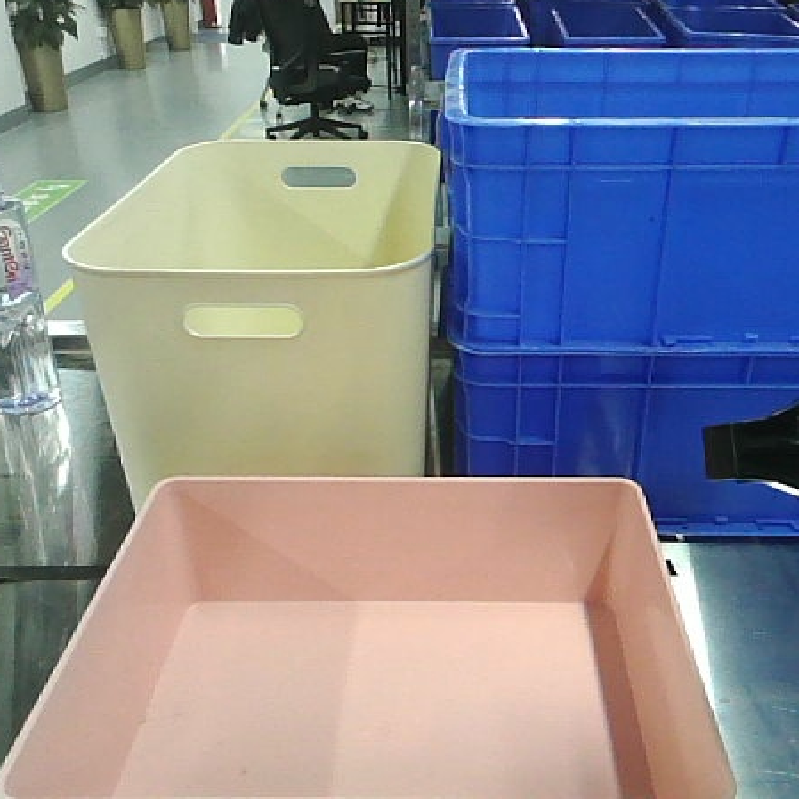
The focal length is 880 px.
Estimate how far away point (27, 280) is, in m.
0.815
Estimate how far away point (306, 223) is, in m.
0.915
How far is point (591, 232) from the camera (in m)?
0.581
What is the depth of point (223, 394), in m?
0.607
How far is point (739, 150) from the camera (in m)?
0.562
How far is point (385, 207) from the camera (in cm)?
90.8
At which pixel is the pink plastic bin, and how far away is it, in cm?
(403, 637), 58.9 cm
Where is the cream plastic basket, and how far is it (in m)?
(246, 314), 0.947 m
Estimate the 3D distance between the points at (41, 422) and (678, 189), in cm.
64.8
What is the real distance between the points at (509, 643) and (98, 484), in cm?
39.7
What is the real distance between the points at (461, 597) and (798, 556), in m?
0.274
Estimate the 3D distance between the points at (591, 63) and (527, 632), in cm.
52.7
